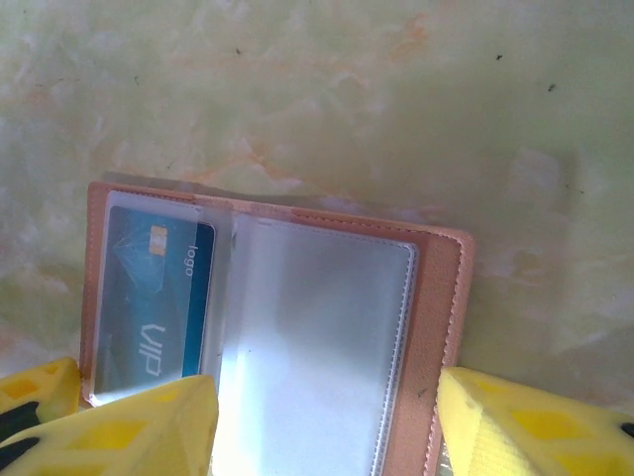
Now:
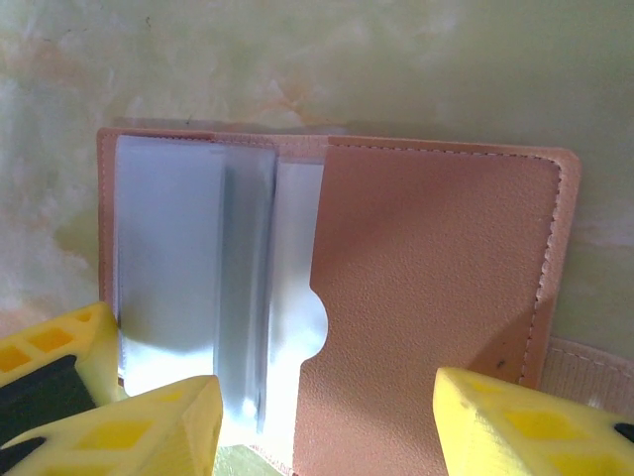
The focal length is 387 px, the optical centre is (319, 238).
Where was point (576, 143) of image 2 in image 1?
[468, 201]
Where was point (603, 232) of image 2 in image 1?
[487, 266]
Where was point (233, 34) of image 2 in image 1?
[211, 97]
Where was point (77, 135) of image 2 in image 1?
[64, 171]
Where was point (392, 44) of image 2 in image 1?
[338, 118]
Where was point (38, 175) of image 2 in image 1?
[21, 204]
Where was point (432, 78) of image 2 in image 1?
[367, 146]
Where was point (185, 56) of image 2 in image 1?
[169, 111]
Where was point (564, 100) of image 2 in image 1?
[459, 169]
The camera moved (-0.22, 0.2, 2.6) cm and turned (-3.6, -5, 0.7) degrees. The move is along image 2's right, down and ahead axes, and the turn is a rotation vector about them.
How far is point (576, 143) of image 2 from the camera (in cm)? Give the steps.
Same point in image 1: (468, 201)
Lens distortion: small
With the camera's turn undone = (468, 201) rotated by (3.6, 5, -0.7) degrees = (509, 172)
Disparity in x = 509 - 576 = -67 px
Pixels from centre = 509 - 319 = 190 px
Depth = (focal length * move right - pixels from centre * move ahead) / disparity = (387 * (-0.22) - 190 * 2.6) / (-67) = (-85.14 - 494) / (-67) = -579.14 / (-67) = 8.6 cm
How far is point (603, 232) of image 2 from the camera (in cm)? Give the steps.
Same point in image 1: (487, 266)
Lens distortion: small
With the camera's turn undone = (487, 266) rotated by (3.6, 5, -0.7) degrees = (529, 240)
Disparity in x = 529 - 603 = -74 px
Pixels from centre = 529 - 319 = 210 px
Depth = (focal length * move right - pixels from centre * move ahead) / disparity = (387 * (-0.22) - 210 * 2.6) / (-74) = (-85.14 - 546) / (-74) = -631.14 / (-74) = 8.5 cm
